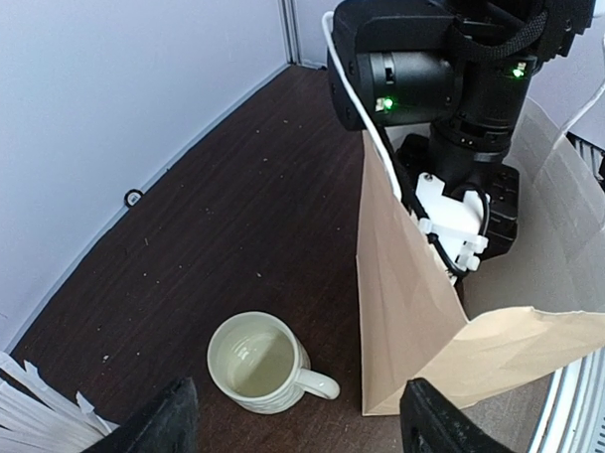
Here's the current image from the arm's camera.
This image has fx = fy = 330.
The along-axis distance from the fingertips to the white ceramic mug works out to two hundred six millimetres.
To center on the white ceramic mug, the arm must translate left.
